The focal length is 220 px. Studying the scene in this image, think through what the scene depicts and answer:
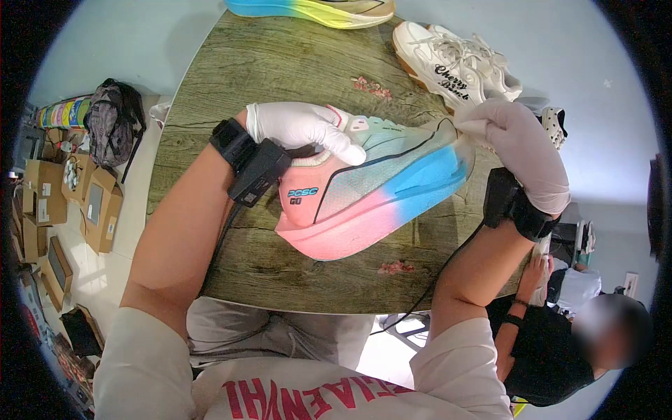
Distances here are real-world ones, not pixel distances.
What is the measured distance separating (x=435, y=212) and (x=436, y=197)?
0.14 metres

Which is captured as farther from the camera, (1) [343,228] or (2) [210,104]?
(2) [210,104]

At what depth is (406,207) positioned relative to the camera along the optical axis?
0.22 m

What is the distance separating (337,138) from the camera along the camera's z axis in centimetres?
19.6

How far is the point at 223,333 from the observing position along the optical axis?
1.101 feet

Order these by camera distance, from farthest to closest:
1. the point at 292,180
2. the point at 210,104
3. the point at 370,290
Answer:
the point at 370,290 > the point at 210,104 > the point at 292,180

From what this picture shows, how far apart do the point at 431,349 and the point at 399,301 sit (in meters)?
0.11

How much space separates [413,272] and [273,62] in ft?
1.31

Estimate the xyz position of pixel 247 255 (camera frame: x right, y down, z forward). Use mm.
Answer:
(-117, 64, 264)

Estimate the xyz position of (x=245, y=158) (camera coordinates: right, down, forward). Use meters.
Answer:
(-0.093, -0.049, 0.202)

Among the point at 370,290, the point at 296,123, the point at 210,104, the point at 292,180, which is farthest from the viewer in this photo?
the point at 370,290

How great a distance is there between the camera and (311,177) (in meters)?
0.21

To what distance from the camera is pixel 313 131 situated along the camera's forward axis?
0.19 m

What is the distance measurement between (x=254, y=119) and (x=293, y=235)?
5.10 inches

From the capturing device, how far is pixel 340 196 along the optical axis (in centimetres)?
21.3

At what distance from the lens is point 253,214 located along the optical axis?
0.27 m

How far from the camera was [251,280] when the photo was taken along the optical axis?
0.868 ft

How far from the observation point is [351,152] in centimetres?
19.9

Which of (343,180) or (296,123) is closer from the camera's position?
(296,123)

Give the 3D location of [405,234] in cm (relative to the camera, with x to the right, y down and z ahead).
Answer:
(10.8, 4.3, 32.3)

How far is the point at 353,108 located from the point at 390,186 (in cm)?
15.0

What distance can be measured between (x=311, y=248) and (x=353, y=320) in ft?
0.87

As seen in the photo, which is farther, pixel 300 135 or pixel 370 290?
pixel 370 290
